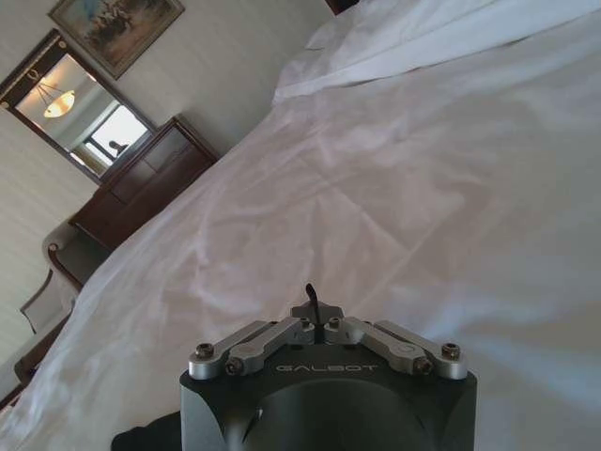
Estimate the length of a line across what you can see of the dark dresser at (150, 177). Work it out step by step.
Actual span ≈ 115.5 cm
Edges: (89, 234), (197, 135)
Apparent span = √((197 - 89)² + (234 - 135)²) = 147 px
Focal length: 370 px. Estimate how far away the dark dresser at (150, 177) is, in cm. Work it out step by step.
Depth = focal length · actual span / apparent span = 370 · 115.5 / 147 = 290.7 cm
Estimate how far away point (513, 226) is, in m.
0.234
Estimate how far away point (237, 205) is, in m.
0.686
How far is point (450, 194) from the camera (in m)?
0.308
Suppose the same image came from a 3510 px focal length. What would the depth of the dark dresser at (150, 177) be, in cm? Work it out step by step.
Depth = focal length · actual span / apparent span = 3510 · 115.5 / 147 = 2757.9 cm
